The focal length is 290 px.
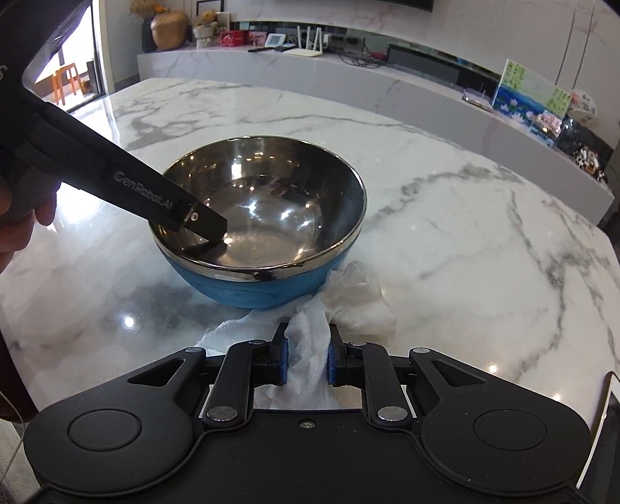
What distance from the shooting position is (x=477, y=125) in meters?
1.049

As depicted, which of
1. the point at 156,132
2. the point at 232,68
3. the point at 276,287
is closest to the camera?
the point at 276,287

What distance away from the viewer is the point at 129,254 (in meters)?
0.213

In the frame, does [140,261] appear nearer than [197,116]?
Yes

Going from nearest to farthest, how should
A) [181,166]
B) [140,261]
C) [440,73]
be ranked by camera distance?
[181,166], [140,261], [440,73]

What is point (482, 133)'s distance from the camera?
105.6 cm

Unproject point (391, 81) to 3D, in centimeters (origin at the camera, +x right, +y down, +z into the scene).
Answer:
(38.8, -83.7, 112.8)

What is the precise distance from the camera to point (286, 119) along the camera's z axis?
40.1cm

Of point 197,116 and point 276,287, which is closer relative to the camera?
point 276,287

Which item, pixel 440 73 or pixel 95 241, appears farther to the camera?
pixel 440 73

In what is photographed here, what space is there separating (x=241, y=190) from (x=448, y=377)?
0.592ft

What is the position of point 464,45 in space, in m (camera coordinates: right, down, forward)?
(0.775, -1.080, 0.988)

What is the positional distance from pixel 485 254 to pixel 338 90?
134.2 cm

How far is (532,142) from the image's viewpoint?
3.069ft

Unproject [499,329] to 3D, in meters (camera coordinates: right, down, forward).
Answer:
(0.154, 0.055, 0.194)

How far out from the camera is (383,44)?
1.228 m

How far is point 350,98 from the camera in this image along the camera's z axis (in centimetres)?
128.0

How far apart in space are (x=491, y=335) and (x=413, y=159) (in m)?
0.254

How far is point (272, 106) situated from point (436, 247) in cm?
36.1

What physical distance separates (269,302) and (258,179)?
108 millimetres

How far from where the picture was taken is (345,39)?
4.186 ft

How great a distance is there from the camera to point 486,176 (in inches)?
14.00

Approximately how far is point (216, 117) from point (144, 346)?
1.203ft
